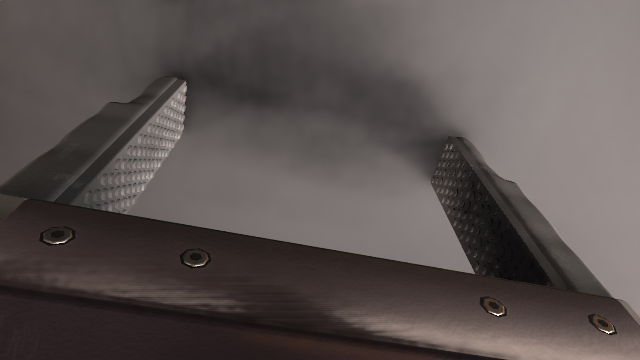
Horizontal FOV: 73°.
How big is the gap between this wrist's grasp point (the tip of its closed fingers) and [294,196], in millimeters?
33

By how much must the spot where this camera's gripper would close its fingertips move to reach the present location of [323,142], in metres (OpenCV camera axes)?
(0.003, 0.003, 0.002)

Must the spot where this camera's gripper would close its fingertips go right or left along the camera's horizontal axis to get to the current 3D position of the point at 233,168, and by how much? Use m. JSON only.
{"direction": "left", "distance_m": 0.037}

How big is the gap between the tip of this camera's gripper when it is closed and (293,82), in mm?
24

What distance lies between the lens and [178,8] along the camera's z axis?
0.527ft

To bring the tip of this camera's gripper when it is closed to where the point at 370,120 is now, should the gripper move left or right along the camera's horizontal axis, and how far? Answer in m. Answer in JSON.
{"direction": "right", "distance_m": 0.023}

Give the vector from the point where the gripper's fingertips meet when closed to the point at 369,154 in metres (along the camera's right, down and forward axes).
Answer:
(0.023, 0.008, 0.005)

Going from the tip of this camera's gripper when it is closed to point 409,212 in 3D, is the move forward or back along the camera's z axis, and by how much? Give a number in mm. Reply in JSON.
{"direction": "forward", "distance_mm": 19}

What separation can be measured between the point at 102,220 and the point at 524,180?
18.0cm

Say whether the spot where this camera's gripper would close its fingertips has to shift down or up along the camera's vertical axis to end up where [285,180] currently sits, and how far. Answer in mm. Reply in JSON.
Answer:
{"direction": "down", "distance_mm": 20}

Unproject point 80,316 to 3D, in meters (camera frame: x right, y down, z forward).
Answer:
(-0.030, 0.017, 0.053)

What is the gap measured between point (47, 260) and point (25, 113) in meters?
0.151

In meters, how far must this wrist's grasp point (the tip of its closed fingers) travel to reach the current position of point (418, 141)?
0.044

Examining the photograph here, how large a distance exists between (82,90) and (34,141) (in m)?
0.035

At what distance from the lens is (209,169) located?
7.58 inches

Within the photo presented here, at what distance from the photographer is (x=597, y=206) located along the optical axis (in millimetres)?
203

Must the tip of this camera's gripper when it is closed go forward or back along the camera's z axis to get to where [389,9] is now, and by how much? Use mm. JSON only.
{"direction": "back", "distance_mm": 24}

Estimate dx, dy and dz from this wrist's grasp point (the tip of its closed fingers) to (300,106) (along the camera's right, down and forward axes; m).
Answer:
(-0.006, -0.011, -0.006)

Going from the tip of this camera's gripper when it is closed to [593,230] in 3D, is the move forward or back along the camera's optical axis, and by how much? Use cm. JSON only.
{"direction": "forward", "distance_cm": 2.5}

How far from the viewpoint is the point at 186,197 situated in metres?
0.199
